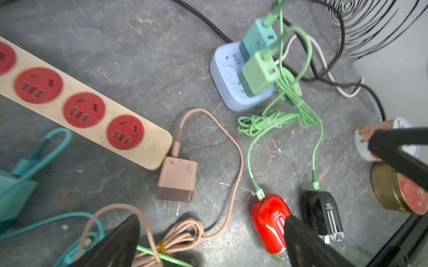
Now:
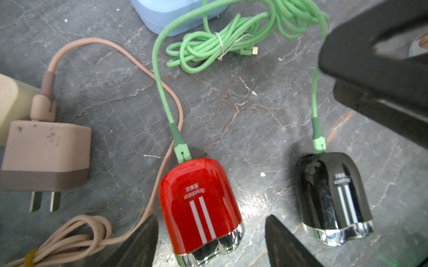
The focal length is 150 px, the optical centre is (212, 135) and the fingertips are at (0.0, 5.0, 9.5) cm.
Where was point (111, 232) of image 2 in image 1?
[203, 232]
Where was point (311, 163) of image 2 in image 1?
[313, 197]
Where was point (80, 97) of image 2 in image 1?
[185, 142]
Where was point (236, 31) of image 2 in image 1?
[278, 119]
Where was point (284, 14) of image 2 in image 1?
[303, 117]
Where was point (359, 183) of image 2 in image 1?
[336, 210]
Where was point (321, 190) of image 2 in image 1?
[319, 212]
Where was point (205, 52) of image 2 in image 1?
[261, 127]
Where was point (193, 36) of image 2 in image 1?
[258, 119]
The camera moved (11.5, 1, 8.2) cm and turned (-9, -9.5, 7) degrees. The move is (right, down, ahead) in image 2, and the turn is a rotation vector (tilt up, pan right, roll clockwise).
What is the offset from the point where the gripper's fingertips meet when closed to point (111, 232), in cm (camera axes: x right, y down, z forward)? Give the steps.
In image 1: (203, 232)
Lens distortion: small
With the camera's turn undone = (203, 232) rotated by (9, 9.5, -7) degrees = (237, 201)
Parallax in x = 237 - 111 = 126 px
Pixels from centre = 237 - 212 = 25 px
Depth = (focal length * move right - pixels from centre * move ahead) / parallax = (150 * 11.5 - 25 * 8.2) / 126 = (1725 - 205) / 126 = 1520 / 126 = 12.1 cm
Right of the camera ~ -8.2 cm
Down from the camera ~ 7.4 cm
From the fingertips = (right, down, depth) - fingertips = (-8.2, 7.4, 12.1) - (0.0, 5.0, 9.5) = (-8.2, 2.4, 2.6) cm
Would the fingertips close on that exact spot? no
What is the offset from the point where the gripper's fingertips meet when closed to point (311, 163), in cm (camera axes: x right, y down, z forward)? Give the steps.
In image 1: (313, 197)
Lens distortion: small
With the camera's turn undone = (313, 197) rotated by (9, 9.5, -7) degrees = (354, 162)
Parallax in x = 354 - 311 = 43 px
Pixels from centre = 354 - 212 = 142 px
Depth = (focal length * move right - pixels from centre * move ahead) / parallax = (150 * 11.5 - 142 * 8.2) / 43 = (1725 - 1164.4) / 43 = 560.6 / 43 = 13.0 cm
Right of the camera ~ 8.7 cm
Down from the camera ~ 2.3 cm
From the fingertips = (right, down, depth) - fingertips = (8.7, 2.3, 13.0) - (0.0, 5.0, 9.5) = (8.7, -2.7, 3.5) cm
Would the fingertips close on that exact spot? no
